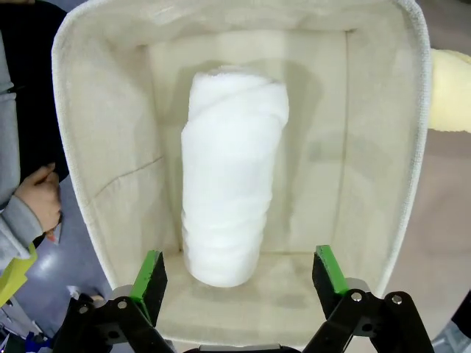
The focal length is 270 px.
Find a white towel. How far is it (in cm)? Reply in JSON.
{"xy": [232, 176], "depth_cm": 20.9}
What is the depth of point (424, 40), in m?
0.10
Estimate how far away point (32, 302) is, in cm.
179.7
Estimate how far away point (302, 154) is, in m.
0.27
